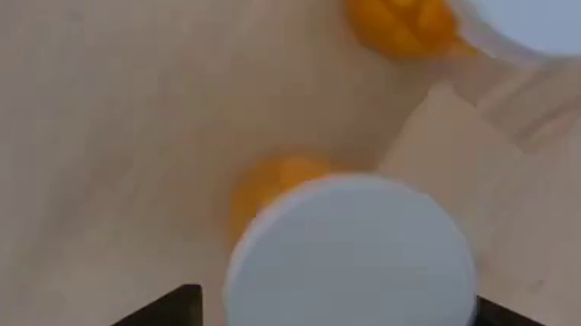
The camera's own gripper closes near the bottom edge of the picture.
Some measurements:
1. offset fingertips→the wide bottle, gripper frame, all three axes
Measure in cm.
0.1 right, 1.8 up and 2.5 back
